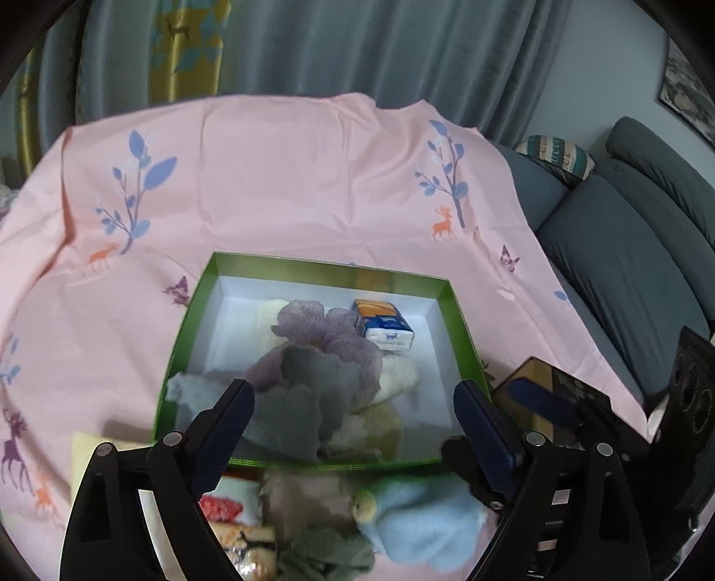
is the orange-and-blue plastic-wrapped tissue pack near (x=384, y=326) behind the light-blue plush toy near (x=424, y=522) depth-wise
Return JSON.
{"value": true}

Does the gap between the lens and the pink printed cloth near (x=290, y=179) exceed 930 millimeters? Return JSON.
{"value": false}

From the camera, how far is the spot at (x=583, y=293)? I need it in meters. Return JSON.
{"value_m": 0.568}

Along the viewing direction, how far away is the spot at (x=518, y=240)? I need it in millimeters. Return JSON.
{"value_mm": 517}

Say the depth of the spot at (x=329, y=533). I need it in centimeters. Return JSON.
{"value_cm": 14.0}

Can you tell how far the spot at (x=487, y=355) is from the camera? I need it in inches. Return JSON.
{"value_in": 13.1}

